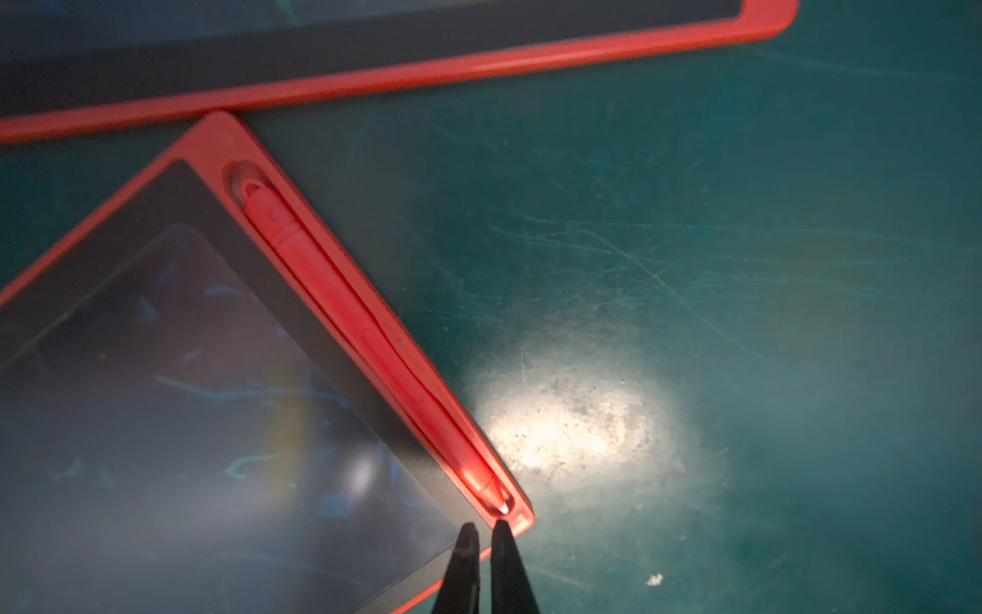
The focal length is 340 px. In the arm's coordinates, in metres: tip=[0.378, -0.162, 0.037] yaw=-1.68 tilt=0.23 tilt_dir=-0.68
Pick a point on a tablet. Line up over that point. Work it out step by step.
Tablet: pixel (158, 384)
Spot straight below the gripper: (478, 480)
Gap right in the image ≈ -0.087 m
Gap up in the image ≈ 0.038 m
Image right, in the arm's axes = (cos(yaw), sin(yaw)) = (cos(-1.68), sin(-1.68)) = (-0.109, -0.994)
Image up, in the arm's axes = (-sin(yaw), cos(yaw)) = (0.994, -0.109)
Move = gap right × image right + gap up × image up = -0.087 × (-0.109, -0.994) + 0.038 × (0.994, -0.109) = (0.047, 0.082) m
Goal = tip + move = (0.378, -0.162) + (0.047, 0.082) = (0.425, -0.080) m
Distance to move = √(0.047² + 0.082²) = 0.095 m
Lined up already (within 0.02 m)? 0.095 ≥ 0.02, so no
